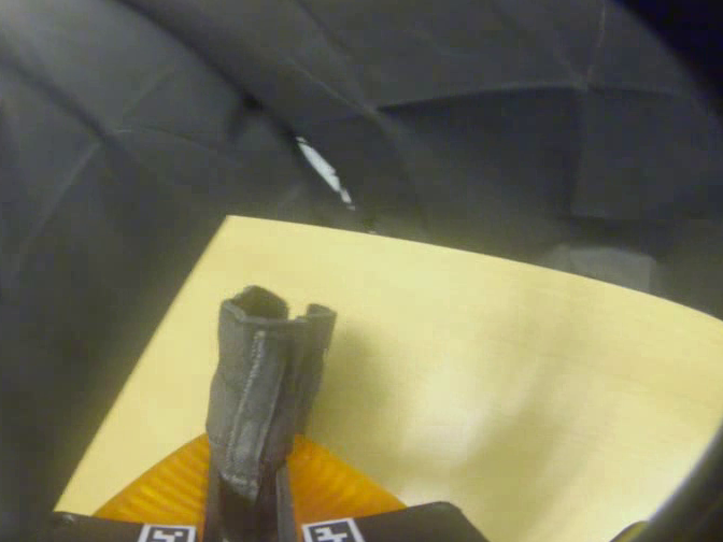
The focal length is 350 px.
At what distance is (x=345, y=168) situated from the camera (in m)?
0.58

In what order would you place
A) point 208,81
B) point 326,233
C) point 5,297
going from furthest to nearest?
point 208,81 > point 5,297 > point 326,233

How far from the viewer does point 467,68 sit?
362 mm

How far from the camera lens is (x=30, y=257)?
320mm

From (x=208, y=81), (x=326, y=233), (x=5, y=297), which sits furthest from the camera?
(x=208, y=81)

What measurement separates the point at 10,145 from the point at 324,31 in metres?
0.47

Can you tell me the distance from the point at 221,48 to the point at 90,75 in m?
0.20

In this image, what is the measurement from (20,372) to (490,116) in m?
0.82

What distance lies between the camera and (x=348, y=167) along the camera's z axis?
1.884ft

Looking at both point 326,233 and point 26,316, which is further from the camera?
point 26,316

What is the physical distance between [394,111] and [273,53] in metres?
0.19

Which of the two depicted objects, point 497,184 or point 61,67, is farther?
point 497,184

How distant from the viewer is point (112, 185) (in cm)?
40.3

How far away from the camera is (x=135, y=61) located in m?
0.35

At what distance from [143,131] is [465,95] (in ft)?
1.56

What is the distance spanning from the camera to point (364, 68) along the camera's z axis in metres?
0.39

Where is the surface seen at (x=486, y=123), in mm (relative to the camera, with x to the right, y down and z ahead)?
(197, -231, 432)

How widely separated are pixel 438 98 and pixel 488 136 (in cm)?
9.9

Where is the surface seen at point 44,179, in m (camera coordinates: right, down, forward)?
(-0.430, -0.165, 0.318)

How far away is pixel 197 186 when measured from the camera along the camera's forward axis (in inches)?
20.33

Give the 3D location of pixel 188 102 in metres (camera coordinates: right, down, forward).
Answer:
(-0.249, -0.316, 0.442)

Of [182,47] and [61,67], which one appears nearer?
[61,67]

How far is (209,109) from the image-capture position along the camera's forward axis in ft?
1.54
